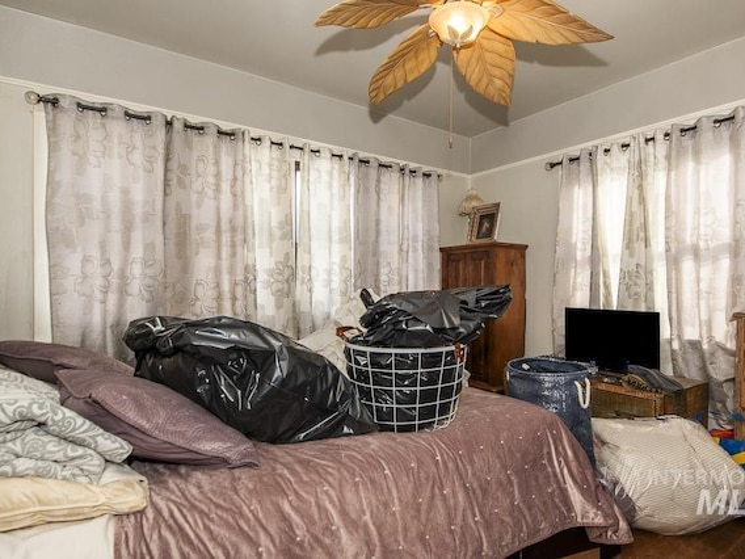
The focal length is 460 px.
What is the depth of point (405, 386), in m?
1.355
